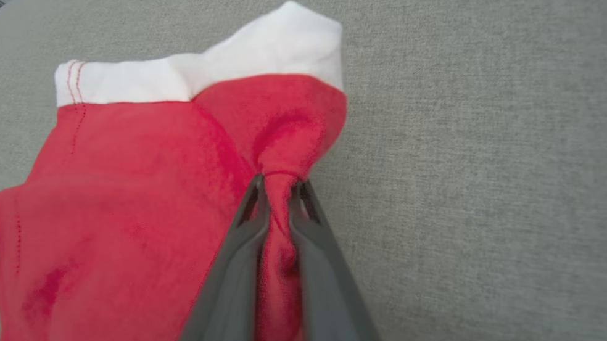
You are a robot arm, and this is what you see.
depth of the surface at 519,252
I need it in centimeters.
12.5 centimeters, roughly.
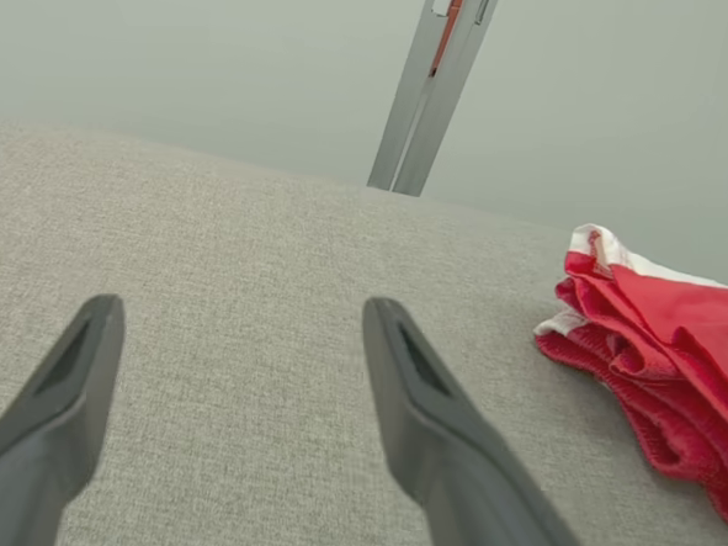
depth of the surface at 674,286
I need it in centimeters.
34.0 centimeters, roughly.
